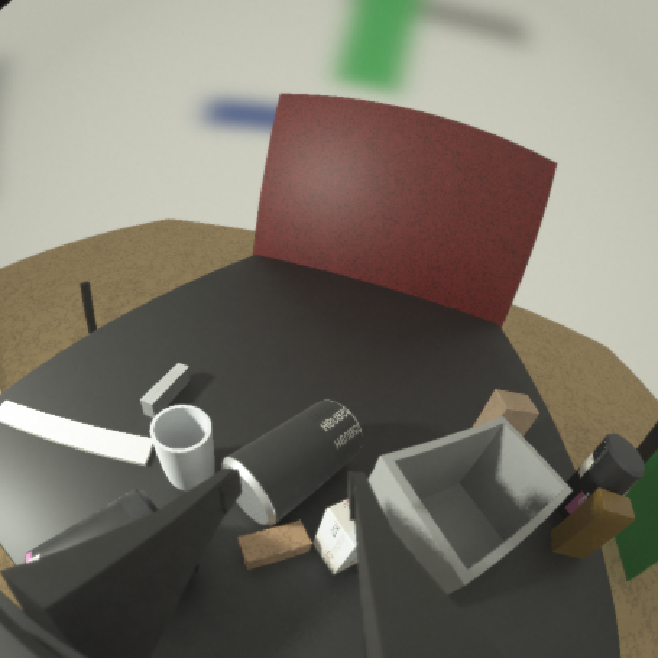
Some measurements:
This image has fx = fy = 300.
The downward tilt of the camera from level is 27°.
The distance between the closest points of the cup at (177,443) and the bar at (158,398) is 0.057 meters.
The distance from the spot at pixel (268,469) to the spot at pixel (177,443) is 0.114 meters.
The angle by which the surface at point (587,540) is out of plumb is 0°.
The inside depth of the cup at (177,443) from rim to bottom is 0.060 meters.
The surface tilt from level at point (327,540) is 90°.
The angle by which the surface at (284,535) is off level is 0°.
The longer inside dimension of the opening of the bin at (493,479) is 0.130 meters.
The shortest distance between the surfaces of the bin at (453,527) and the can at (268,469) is 0.034 meters.
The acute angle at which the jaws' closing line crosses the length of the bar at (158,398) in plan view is 80°.
